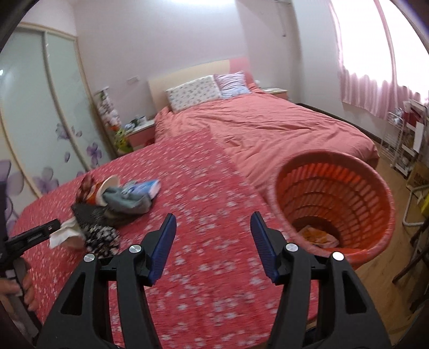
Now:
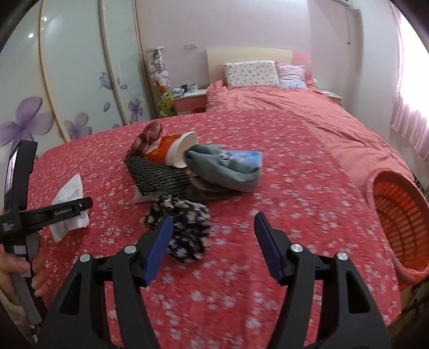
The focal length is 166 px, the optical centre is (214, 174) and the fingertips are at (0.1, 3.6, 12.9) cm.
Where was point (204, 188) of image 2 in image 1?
[114, 216]
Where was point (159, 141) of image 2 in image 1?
[95, 187]
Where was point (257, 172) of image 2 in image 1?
[144, 197]
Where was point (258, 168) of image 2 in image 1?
[146, 194]
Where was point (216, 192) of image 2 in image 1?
[123, 218]
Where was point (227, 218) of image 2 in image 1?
[131, 234]
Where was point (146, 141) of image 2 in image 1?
[84, 191]
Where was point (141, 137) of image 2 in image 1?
[80, 188]
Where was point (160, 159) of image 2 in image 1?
[93, 201]
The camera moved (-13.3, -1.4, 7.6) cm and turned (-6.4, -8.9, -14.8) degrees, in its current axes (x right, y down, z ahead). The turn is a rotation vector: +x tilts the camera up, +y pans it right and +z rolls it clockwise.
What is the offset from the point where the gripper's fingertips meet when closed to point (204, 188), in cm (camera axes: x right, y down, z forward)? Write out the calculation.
In image 1: (114, 216)
Lens distortion: too large to triangulate
Estimated depth ≈ 19.7 cm
Right of the camera = (x - centre x) · depth / focal length = (204 - 214) · 19.7 / 166 = -1.2 cm
Down from the camera = (y - centre y) · depth / focal length = (188 - 174) · 19.7 / 166 = 1.7 cm
Offset = (right, down, depth) - fingertips = (-1.2, 1.7, 19.7) - (0.1, 3.6, 12.9) = (-1.3, -1.9, 6.8) cm
Between the fingers? no
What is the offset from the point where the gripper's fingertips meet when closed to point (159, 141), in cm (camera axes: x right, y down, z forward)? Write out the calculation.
In image 1: (95, 187)
Lens distortion: too large to triangulate
Estimated depth ≈ 29.6 cm
Right of the camera ≈ -10.2 cm
Down from the camera ≈ -6.3 cm
Offset = (right, down, depth) - fingertips = (-10.2, -6.3, 29.6) - (0.1, 3.6, 12.9) = (-10.3, -9.9, 16.7) cm
Between the fingers? no
